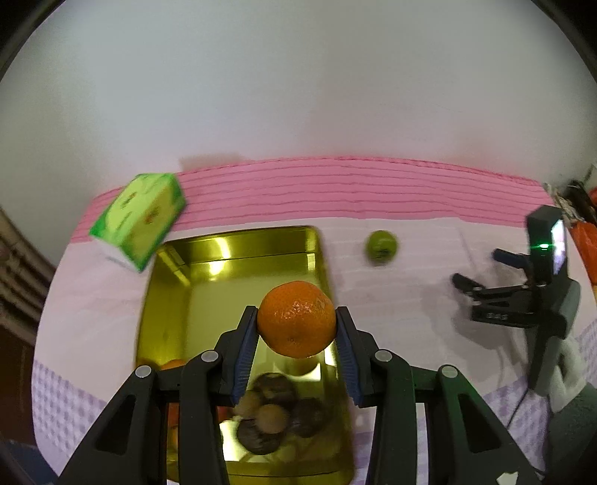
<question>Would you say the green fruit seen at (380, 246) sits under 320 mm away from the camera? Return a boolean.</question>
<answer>True</answer>
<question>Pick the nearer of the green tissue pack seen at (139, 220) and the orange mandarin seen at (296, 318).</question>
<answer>orange mandarin</answer>
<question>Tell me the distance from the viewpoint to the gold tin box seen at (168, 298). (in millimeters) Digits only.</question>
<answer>219</answer>
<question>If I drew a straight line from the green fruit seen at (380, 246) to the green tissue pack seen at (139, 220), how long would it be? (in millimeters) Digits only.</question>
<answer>283</answer>
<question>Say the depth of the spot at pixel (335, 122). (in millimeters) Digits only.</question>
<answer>321</answer>
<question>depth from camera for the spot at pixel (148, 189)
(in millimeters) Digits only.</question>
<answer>252</answer>
